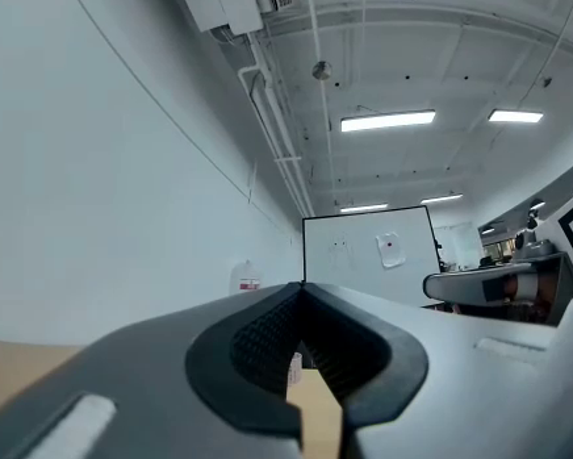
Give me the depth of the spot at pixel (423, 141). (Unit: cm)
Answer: 304.0 cm.
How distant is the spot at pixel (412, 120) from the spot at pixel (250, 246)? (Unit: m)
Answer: 2.377 m.
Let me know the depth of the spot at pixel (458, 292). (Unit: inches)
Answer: 5.7 in.
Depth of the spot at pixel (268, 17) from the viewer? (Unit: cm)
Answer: 108.8 cm.
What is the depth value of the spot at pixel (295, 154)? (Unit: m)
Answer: 2.361 m.
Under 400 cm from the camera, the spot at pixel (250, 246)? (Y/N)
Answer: Y.
